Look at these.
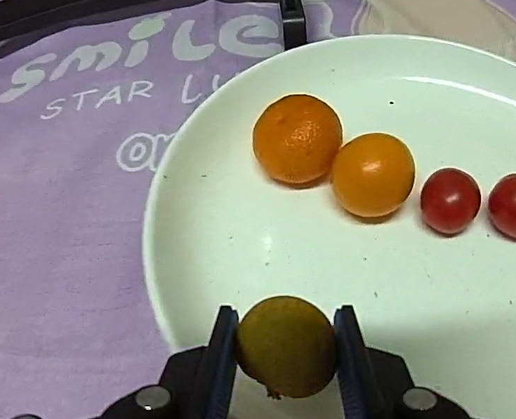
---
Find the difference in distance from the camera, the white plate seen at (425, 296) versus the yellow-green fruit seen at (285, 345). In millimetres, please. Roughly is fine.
By about 68 mm.
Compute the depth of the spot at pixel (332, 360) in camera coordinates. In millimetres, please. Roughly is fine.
Approximately 109 mm.
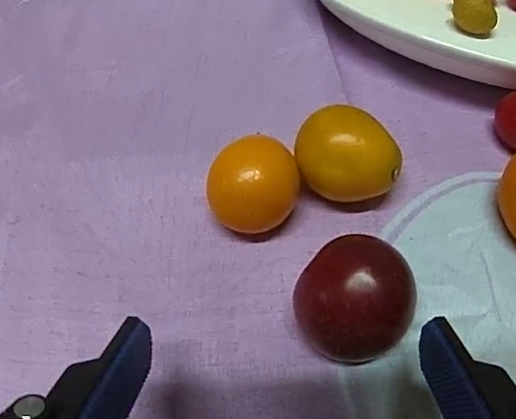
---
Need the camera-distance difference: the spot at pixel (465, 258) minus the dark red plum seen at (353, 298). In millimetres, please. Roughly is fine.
My estimate is 36 mm.
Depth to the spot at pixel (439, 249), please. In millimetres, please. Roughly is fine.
Maybe 155 mm.
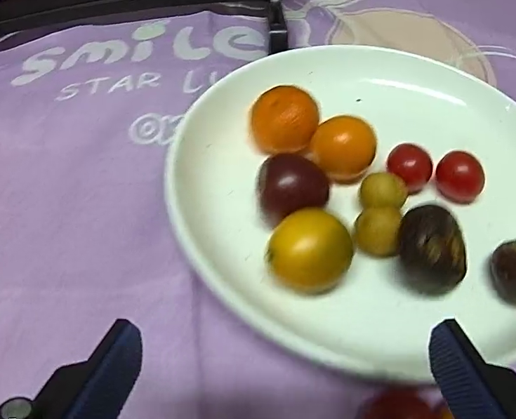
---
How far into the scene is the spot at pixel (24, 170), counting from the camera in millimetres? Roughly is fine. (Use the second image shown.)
197 mm, roughly.
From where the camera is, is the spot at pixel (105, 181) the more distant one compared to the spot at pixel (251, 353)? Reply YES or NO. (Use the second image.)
YES
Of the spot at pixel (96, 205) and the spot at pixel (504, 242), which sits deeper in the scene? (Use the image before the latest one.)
The spot at pixel (96, 205) is the farther one.
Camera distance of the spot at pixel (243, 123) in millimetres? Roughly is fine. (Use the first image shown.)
Maybe 227 mm.
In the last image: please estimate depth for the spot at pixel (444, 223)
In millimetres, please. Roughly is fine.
189 mm, roughly.
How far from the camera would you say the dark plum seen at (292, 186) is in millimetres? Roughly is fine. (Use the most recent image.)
Roughly 209 mm from the viewpoint.
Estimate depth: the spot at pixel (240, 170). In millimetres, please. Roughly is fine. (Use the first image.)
About 219 mm.
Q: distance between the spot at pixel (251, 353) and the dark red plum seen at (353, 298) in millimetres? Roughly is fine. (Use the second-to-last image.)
Approximately 44 mm.
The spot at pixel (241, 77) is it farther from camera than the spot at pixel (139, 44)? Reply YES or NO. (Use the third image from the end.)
NO
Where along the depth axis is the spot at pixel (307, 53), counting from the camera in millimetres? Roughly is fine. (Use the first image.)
243 mm.
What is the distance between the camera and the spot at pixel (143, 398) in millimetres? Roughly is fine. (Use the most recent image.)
It's 176 mm away.
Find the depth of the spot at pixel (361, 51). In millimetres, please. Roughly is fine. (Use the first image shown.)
It's roughly 248 mm from the lens.
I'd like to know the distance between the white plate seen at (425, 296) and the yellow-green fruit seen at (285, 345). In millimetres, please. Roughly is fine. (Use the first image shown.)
About 94 mm.
